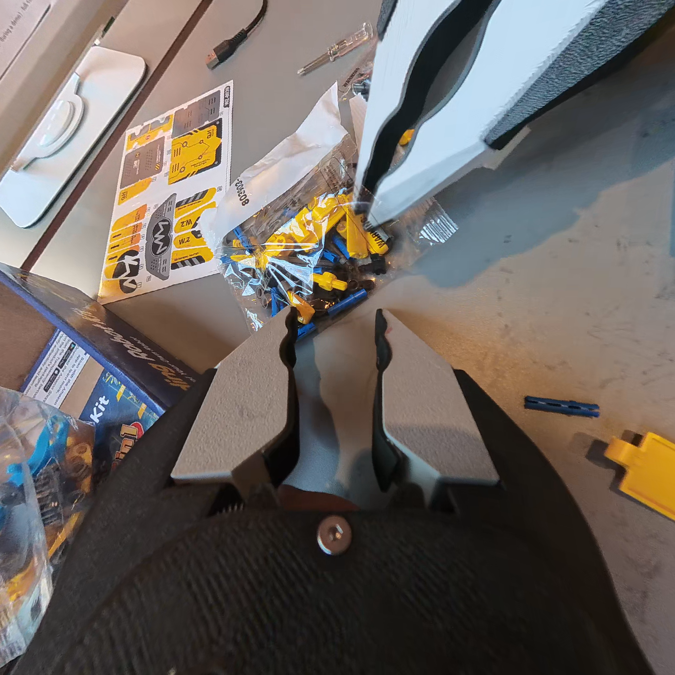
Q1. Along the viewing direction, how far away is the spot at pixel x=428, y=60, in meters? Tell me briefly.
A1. Approximately 0.107 m.

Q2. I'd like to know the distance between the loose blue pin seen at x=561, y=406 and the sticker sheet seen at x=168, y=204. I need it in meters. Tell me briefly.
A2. Roughly 0.298 m.

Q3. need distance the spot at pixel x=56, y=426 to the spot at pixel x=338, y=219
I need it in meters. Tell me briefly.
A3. ~0.192 m

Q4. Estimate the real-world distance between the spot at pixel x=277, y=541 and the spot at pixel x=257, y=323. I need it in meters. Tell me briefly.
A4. My estimate is 0.141 m.

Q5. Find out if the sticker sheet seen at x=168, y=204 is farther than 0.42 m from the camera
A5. No

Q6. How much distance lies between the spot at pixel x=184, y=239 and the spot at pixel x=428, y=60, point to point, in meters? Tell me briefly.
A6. About 0.193 m, straight-line.

